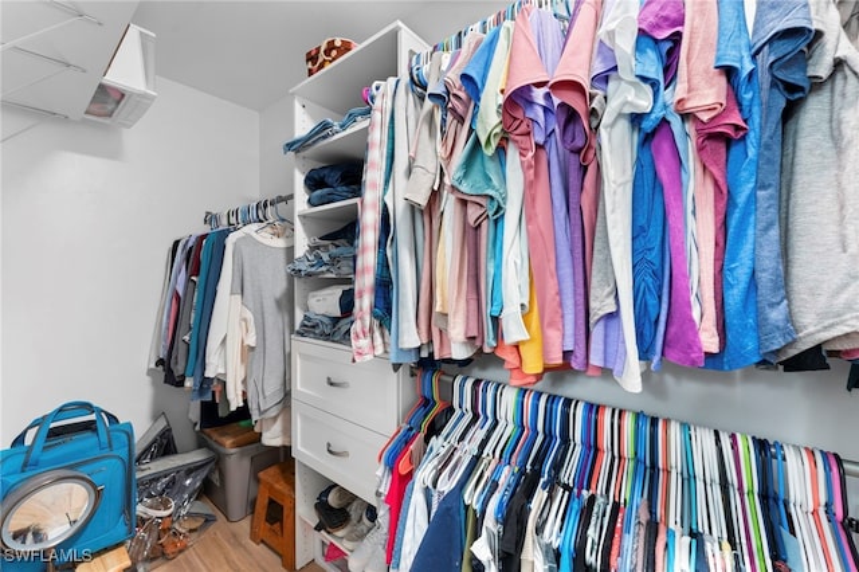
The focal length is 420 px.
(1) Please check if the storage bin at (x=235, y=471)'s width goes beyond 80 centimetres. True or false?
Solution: False
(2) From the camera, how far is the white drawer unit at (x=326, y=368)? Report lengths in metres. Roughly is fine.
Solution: About 1.35 metres from the camera.
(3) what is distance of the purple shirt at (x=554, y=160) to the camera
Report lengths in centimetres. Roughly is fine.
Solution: Somewhere near 79 centimetres.
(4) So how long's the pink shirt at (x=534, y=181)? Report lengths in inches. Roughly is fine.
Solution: That's around 26 inches.
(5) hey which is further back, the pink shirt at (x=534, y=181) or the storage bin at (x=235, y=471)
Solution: The storage bin.
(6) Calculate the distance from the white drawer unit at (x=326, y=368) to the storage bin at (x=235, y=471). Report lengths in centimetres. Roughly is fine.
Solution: About 81 centimetres.
